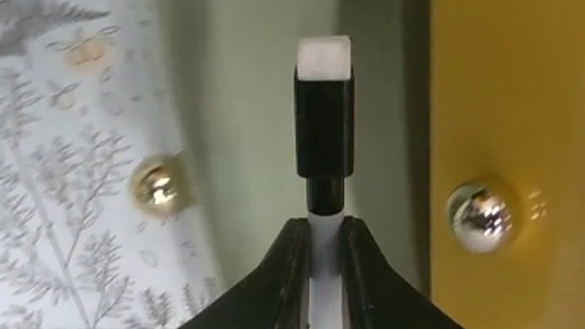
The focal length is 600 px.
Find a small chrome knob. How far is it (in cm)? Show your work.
Pixel: (482, 209)
Edge pixels: (447, 217), (520, 217)
Apparent span = 520 - 447 = 73 px
Actual span ~ 2.1 cm
Distance = focal length * actual span / apparent span = 600 * 2.1 / 73 = 17.3 cm
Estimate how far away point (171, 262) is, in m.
0.295
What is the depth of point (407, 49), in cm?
27.4
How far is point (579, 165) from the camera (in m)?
0.148
